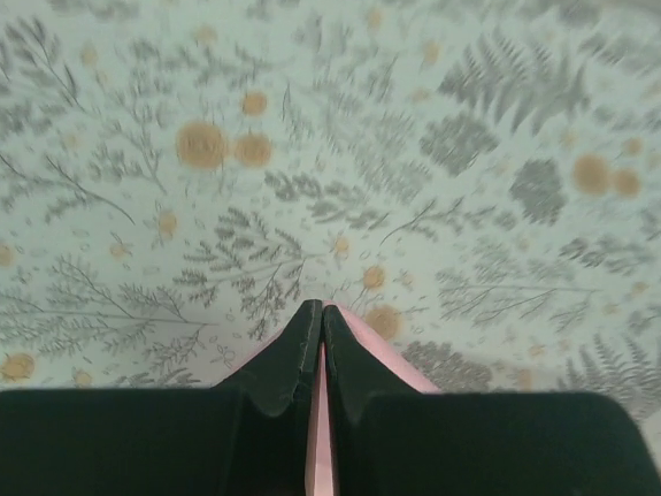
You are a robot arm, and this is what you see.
Input: i need the depth for the point at (612, 230)
Tell me briefly.
Output: Depth: 16.9 inches.
Input: Checking: how far is the point at (36, 81) from the point at (389, 344)? Answer in a sentence.
Output: That's roughly 13.4 inches.
Input: Determine whether the point at (609, 46) or the point at (36, 81) is closer to the camera. Answer in a sentence.
Output: The point at (36, 81) is nearer.
